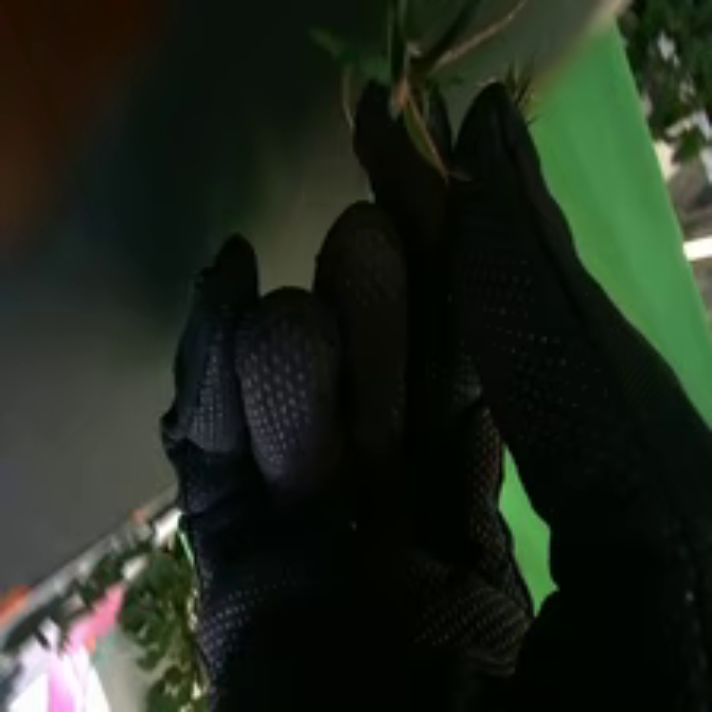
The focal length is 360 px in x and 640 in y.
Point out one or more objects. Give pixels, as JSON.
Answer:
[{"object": "green sprig", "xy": [417, 65]}]

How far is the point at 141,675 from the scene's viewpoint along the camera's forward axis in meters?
2.769

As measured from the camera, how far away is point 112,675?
8.684 ft

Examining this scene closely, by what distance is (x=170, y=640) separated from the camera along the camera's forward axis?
292.0 cm

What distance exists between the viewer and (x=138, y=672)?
2.766 metres

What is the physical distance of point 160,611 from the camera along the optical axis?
291.4cm

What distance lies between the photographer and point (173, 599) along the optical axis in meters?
2.950
